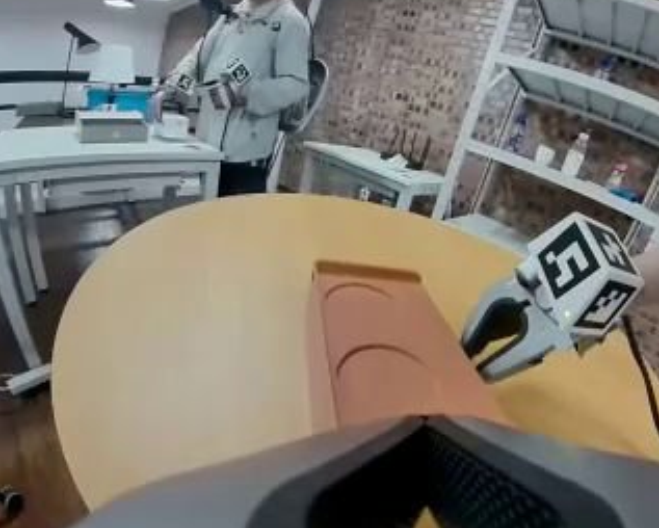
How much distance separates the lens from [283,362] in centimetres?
34.1

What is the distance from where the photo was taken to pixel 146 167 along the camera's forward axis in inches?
39.87

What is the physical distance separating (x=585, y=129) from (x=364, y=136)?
1.628m

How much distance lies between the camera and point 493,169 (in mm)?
1745

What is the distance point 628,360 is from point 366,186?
1.470 m

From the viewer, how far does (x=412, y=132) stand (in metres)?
2.117

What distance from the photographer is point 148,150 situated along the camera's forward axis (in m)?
1.009

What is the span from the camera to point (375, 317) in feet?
1.027

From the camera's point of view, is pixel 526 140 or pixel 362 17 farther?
pixel 362 17

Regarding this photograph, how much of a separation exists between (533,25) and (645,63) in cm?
70.9

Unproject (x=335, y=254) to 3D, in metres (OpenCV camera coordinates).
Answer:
(0.011, -0.018, 0.604)

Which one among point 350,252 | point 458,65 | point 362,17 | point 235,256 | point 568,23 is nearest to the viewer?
point 235,256

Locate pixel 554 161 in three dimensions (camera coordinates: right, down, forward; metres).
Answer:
(1.242, -0.606, 1.428)

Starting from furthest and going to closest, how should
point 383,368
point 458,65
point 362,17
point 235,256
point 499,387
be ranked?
point 362,17
point 458,65
point 235,256
point 499,387
point 383,368

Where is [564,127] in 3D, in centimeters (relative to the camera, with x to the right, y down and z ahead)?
(127.6, -79.4, 135.2)

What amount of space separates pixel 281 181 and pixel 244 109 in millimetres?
2282

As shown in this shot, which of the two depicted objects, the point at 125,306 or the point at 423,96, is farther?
the point at 423,96

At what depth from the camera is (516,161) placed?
1.111 m

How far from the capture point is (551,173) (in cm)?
100.9

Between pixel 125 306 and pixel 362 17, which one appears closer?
pixel 125 306

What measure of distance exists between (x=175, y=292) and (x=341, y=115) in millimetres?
2538

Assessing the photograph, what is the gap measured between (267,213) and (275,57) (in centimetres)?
75.7

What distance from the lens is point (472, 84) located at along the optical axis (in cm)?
173.1
